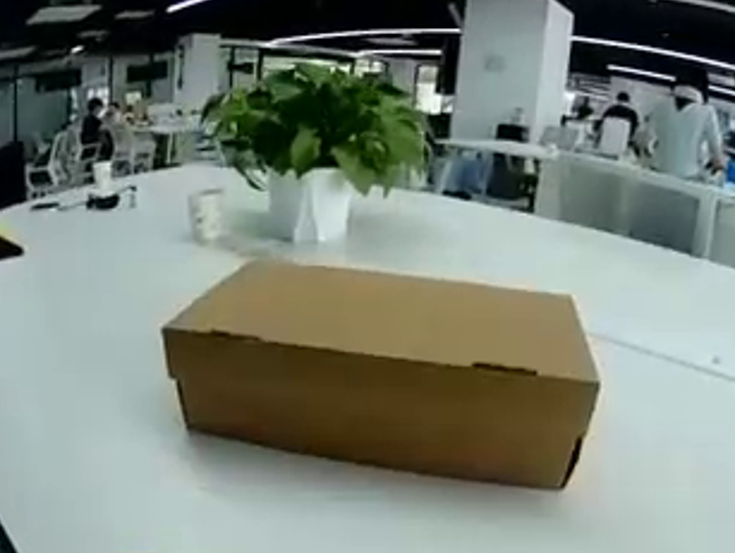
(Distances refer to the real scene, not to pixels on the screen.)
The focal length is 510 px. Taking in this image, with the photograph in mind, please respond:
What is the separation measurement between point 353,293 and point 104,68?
7322 mm

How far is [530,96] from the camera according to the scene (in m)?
5.338

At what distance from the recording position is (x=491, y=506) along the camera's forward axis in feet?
0.971

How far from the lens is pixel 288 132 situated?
787 millimetres

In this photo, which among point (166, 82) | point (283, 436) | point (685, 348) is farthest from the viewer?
point (166, 82)

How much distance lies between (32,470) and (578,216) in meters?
1.279

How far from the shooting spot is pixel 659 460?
1.079 ft

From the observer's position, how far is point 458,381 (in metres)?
0.298

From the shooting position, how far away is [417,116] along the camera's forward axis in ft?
2.762

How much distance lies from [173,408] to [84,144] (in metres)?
6.519

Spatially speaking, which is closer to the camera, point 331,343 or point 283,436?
point 331,343

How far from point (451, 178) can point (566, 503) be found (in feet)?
13.974

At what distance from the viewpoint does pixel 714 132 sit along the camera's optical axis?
2314 mm

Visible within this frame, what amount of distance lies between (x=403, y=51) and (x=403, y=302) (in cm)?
629.9

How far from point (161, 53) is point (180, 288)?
706.3 centimetres

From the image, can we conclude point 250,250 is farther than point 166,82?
No

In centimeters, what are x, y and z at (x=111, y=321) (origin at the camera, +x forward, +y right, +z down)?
(54.8, -30.8, 4.5)

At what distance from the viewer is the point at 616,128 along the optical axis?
4994 millimetres

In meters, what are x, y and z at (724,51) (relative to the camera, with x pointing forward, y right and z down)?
(4.717, 4.256, -3.020)

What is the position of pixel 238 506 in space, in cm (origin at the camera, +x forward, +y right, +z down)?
(29.3, -8.7, 14.3)

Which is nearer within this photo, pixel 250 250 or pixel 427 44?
pixel 250 250

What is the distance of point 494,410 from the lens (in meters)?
0.298

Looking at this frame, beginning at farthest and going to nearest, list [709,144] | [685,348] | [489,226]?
1. [709,144]
2. [489,226]
3. [685,348]
